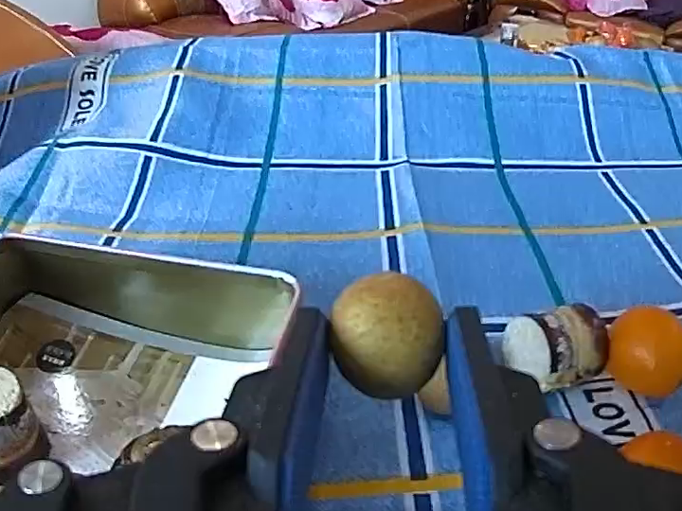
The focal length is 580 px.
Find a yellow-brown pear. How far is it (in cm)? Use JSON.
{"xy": [386, 334], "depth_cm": 11.2}
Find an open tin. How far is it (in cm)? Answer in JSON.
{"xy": [6, 266], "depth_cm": 22.1}
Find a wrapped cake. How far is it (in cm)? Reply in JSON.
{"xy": [557, 342], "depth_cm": 20.2}
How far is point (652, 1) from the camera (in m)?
3.12
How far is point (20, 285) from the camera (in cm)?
23.0
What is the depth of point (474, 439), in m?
0.09
